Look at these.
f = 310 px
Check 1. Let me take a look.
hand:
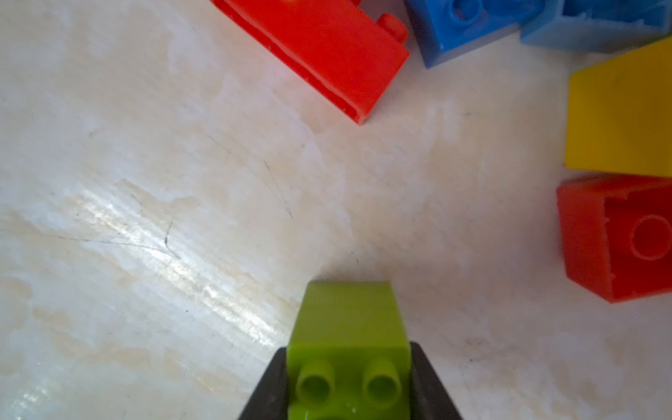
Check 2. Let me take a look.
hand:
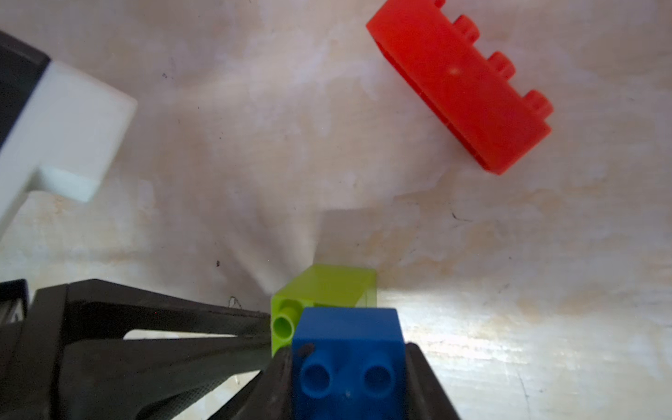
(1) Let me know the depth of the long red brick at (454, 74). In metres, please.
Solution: ~0.097 m
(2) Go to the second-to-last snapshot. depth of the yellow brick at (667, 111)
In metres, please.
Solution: ~0.073 m
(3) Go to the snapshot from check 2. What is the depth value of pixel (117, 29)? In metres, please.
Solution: ~0.180 m
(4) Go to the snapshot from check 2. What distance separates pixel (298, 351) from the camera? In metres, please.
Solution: ~0.091 m
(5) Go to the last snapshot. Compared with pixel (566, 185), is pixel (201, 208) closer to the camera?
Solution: no
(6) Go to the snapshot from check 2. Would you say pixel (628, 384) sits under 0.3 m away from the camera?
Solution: yes
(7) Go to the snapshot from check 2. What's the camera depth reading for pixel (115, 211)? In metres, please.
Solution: ~0.198 m
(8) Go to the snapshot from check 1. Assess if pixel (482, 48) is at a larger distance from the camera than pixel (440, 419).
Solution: yes
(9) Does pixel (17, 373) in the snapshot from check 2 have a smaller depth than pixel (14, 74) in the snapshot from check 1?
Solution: yes
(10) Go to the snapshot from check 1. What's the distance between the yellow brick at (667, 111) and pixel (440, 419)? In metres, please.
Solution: ~0.089 m
